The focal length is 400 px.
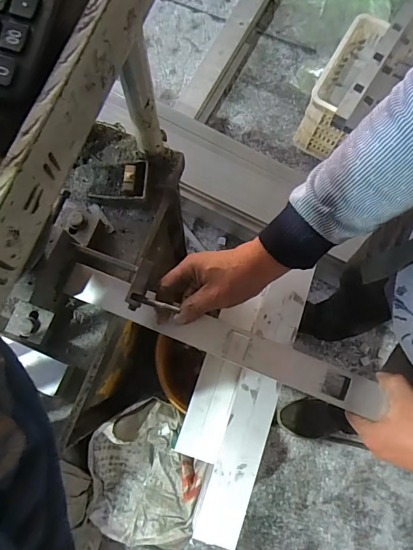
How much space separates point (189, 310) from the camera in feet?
1.452

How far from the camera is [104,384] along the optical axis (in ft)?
2.572

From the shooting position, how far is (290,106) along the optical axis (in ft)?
4.518

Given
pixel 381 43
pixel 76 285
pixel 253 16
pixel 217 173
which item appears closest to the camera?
pixel 76 285

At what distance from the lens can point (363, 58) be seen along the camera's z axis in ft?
4.028

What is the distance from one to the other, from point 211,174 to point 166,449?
0.700 m

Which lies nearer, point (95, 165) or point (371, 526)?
point (95, 165)

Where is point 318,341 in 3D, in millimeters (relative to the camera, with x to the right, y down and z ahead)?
(343, 204, 1215)

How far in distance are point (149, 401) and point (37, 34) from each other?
787 mm

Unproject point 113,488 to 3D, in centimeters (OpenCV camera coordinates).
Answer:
(-22.2, 50.8, 94.0)

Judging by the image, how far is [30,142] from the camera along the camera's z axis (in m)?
0.220

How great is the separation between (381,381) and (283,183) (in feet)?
2.497

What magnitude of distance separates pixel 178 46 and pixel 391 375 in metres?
1.381

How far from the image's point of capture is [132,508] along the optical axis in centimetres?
93.2

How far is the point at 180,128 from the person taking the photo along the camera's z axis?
110.3 centimetres

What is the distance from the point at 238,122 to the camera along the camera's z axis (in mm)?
1362

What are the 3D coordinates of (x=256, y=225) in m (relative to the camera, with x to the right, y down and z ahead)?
(0.136, -0.135, 1.080)

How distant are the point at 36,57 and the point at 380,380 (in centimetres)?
43.0

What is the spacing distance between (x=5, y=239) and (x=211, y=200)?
0.872m

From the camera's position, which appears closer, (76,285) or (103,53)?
(103,53)

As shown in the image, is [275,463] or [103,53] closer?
[103,53]

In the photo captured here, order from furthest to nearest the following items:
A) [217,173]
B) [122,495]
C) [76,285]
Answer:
[217,173]
[122,495]
[76,285]

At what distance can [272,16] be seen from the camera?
4.681ft
